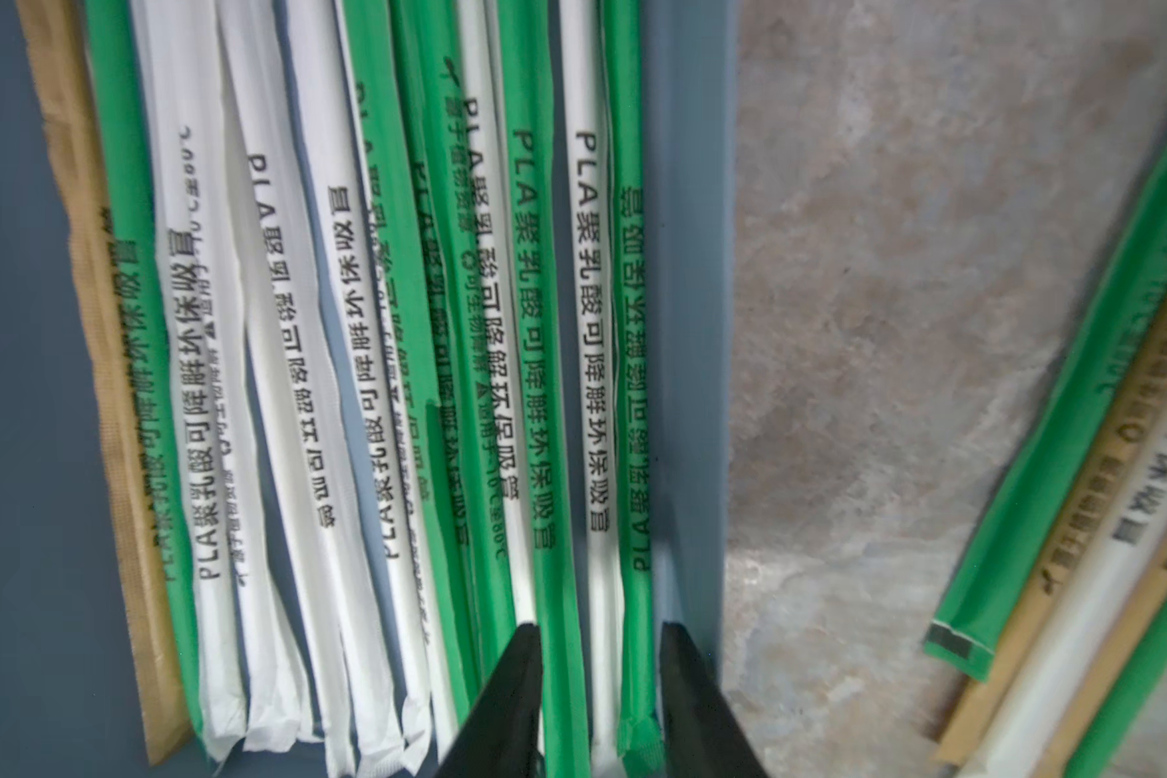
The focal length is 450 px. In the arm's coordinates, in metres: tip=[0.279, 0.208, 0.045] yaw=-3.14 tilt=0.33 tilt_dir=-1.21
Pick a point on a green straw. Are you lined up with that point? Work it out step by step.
Green straw: pixel (116, 83)
Going straight down, the gripper lands at: (634, 570)
Offset right in the picture ~ -0.120 m
Offset up in the picture ~ 0.114 m
Picture right, in the arm's axes = (cos(yaw), sin(yaw)) = (cos(-3.14), sin(-3.14)) = (-1.000, -0.002)
Picture up, in the arm's axes = (-sin(yaw), cos(yaw)) = (0.002, -1.000)
Move = offset right * picture right + offset up * picture up = -0.120 * (-1.000, -0.002) + 0.114 * (0.002, -1.000) = (0.120, -0.114) m
Goal = tip + move = (0.279, 0.208) + (0.120, -0.114) = (0.399, 0.094) m
Distance to move = sqrt(0.120**2 + (-0.114)**2) = 0.166 m
Lined up (within 0.02 m)? 0.166 >= 0.02, so no
